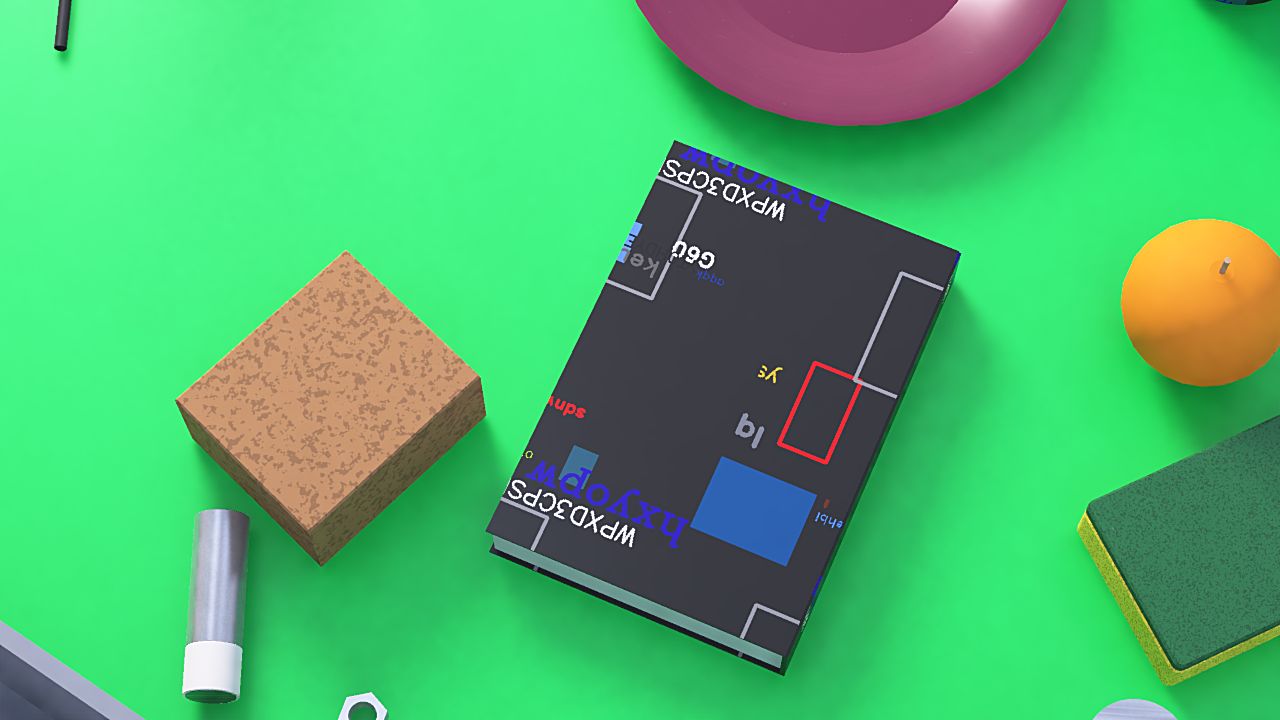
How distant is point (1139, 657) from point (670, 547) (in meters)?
0.182

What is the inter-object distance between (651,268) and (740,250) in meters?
0.035

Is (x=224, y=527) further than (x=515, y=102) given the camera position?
No

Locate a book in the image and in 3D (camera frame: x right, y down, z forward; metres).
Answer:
(725, 406), at (0.033, 0.018, 0.998)

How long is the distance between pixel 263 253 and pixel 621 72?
0.165 metres

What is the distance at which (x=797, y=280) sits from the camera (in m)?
1.017

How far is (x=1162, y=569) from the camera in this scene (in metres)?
0.971

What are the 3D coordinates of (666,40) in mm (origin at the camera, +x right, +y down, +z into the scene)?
(11, -130, 1064)

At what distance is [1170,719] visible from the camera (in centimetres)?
74.2

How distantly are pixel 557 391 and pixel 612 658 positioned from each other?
10.3 cm

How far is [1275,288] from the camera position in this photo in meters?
0.987

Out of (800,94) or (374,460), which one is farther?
(800,94)

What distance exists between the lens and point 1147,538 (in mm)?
975

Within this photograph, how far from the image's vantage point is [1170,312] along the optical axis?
0.985 m

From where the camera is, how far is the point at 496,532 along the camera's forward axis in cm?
97.9

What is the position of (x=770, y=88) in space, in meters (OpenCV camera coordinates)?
(0.053, -0.110, 1.060)

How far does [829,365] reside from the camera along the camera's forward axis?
3.294ft

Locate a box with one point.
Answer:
(333, 407)
